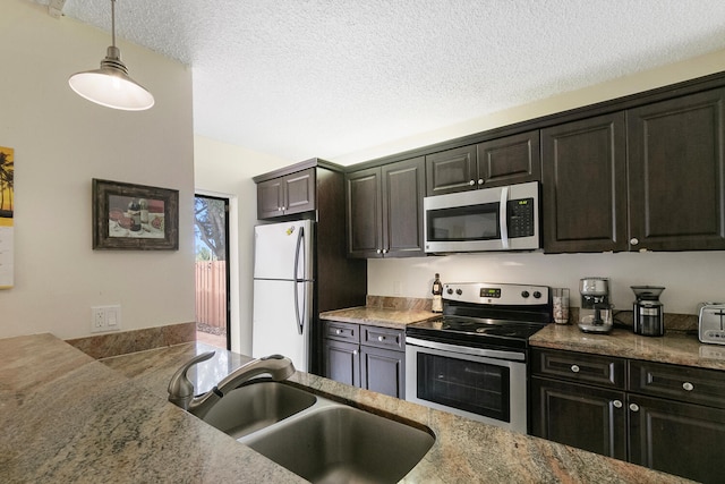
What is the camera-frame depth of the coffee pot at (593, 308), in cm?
210.0
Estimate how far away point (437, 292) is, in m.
2.947
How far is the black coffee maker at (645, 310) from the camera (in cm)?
195.5
